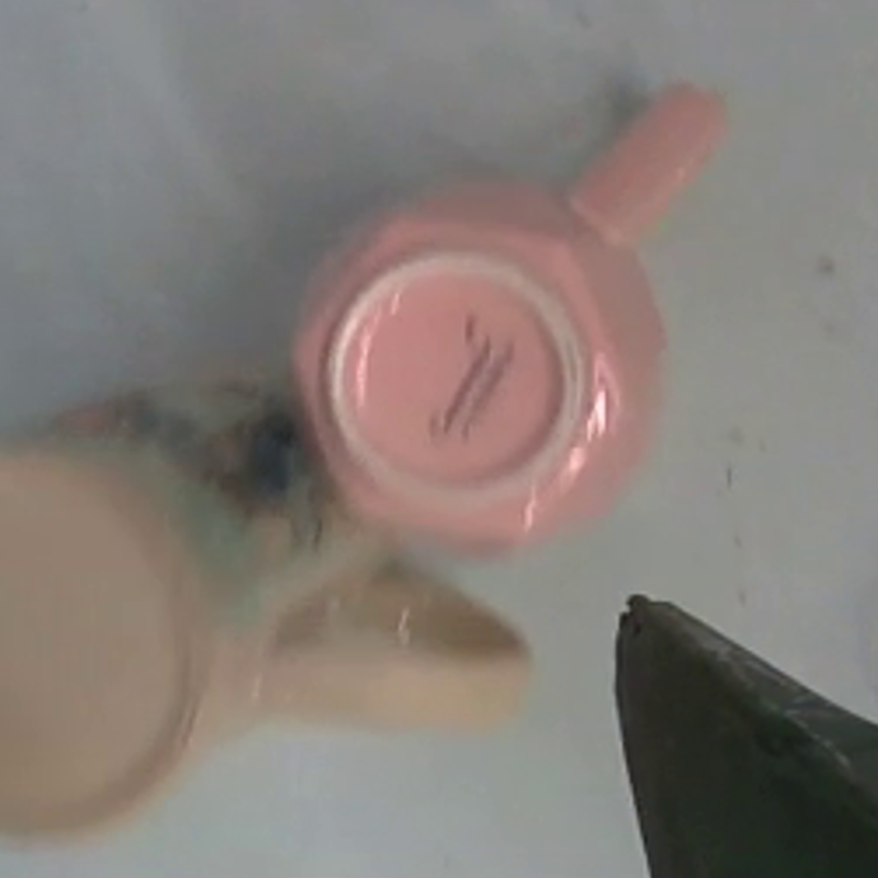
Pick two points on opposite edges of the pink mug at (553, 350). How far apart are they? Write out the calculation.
True span ≈ 6.4 cm
Endpoints: (482, 188), (617, 495)
Apparent span = √((617 - 482)² + (495 - 188)²) = 335 px
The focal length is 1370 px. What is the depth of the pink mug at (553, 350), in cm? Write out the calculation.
Distance = focal length × true span / apparent span = 1370 × 6.4 / 335 = 26.2 cm
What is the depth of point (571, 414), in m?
0.247
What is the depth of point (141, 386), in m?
0.381
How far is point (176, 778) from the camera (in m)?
0.248
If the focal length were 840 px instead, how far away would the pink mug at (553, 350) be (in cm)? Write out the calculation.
Distance = focal length × true span / apparent span = 840 × 6.4 / 335 = 16.0 cm
